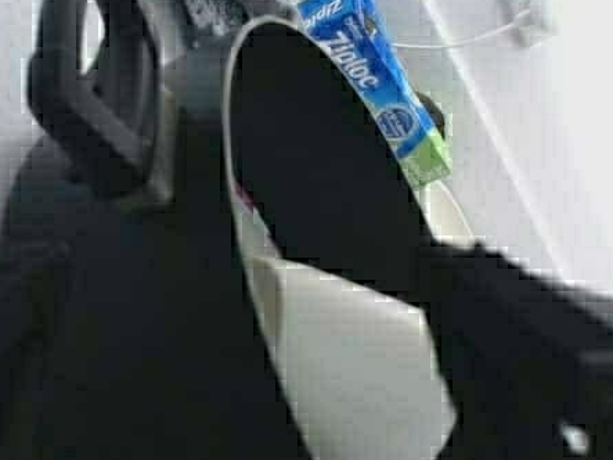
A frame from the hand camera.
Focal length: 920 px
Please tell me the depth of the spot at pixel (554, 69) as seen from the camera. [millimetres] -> Approx. 786 millimetres
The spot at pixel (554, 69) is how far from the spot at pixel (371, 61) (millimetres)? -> Approx. 182 millimetres
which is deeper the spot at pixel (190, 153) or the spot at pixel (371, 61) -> The spot at pixel (371, 61)
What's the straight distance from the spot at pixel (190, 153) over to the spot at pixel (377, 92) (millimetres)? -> Approx. 473 millimetres
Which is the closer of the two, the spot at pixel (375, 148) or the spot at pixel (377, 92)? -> The spot at pixel (375, 148)
